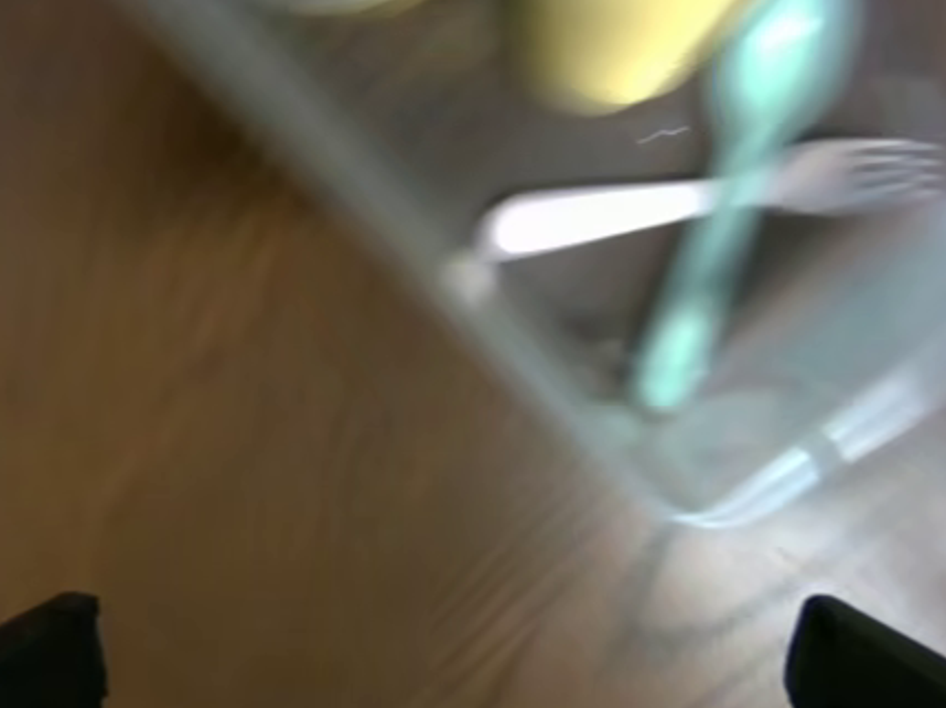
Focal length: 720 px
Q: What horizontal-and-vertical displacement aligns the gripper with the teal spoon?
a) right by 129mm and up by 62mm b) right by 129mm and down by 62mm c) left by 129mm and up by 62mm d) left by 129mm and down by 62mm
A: a)
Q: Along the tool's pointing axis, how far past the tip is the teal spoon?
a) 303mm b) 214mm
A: b)
